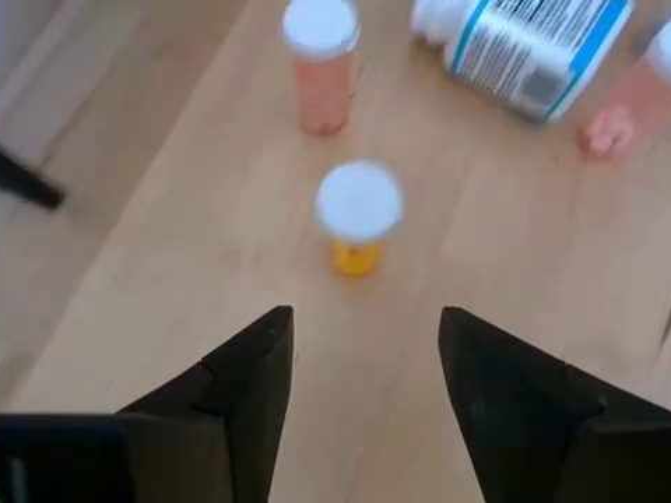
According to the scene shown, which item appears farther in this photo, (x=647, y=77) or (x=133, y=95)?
(x=133, y=95)

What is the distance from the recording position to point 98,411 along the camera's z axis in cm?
17.7

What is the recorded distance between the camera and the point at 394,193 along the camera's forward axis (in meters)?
0.140

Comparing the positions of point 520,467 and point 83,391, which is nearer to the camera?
point 520,467

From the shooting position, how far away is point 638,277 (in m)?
0.196

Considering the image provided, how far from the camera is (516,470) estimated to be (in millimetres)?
71

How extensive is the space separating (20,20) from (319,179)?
0.185 m

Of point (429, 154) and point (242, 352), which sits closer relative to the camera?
point (242, 352)

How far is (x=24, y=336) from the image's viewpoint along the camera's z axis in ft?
0.609

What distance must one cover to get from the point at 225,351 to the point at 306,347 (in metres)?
0.106

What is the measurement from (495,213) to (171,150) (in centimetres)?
15.3

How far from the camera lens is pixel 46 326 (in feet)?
0.613

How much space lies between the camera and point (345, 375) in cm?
18.3

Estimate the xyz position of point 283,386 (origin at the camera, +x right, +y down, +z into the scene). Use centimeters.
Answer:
(-1.2, 3.0, 10.0)

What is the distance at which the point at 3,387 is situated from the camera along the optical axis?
0.587 feet

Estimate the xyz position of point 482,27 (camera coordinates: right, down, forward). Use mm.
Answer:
(62, -94, 192)

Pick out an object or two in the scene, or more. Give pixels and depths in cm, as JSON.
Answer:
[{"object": "pink bottle", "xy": [320, 62], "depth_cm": 16.3}]

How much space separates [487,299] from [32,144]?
223mm
